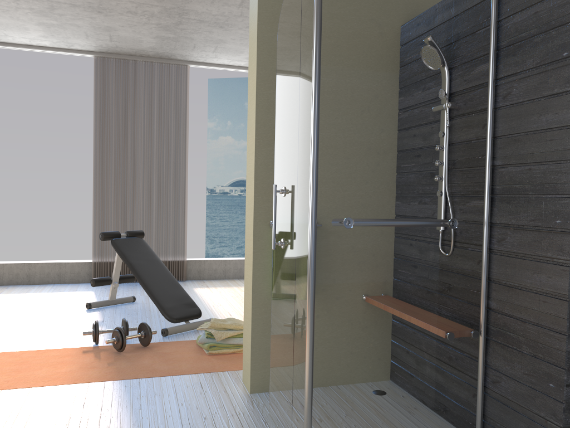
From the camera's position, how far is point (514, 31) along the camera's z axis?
2068 millimetres

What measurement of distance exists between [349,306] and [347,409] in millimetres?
421

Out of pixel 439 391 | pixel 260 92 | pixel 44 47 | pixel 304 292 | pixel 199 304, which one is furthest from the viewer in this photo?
pixel 44 47

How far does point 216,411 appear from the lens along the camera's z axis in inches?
99.9

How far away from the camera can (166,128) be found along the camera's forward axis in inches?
242

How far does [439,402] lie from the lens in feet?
7.02

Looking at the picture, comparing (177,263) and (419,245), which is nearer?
(419,245)

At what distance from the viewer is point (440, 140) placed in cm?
209

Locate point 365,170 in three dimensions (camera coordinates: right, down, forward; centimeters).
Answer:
(32, -17, 199)

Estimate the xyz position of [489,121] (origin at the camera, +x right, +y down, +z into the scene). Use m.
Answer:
(0.89, -0.40, 2.16)

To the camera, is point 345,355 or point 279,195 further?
point 279,195

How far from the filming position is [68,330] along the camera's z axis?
3967 millimetres

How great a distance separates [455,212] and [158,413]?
1.75m

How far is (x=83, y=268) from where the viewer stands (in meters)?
6.00

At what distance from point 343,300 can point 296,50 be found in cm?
107

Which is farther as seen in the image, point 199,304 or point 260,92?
point 199,304

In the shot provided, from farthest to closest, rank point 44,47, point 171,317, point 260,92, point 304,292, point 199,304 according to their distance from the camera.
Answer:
point 44,47
point 199,304
point 171,317
point 260,92
point 304,292

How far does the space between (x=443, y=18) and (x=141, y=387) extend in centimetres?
247

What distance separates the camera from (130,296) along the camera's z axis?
4.99m

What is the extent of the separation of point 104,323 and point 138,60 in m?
3.35

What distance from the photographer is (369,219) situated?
6.58ft

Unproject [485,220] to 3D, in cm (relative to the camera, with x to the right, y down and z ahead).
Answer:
(88, 3, 217)

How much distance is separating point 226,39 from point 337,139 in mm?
3740
